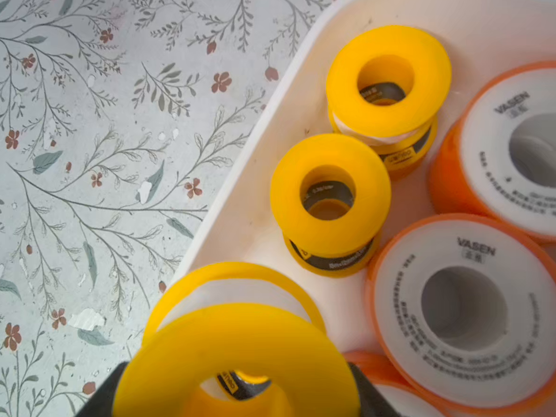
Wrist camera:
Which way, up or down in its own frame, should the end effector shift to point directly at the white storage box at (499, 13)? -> Go up.
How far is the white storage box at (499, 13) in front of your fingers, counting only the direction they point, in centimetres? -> The white storage box at (499, 13) is 10.4cm ahead.
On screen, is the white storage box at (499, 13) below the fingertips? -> No.
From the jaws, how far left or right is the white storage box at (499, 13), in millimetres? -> Should be 120mm right.
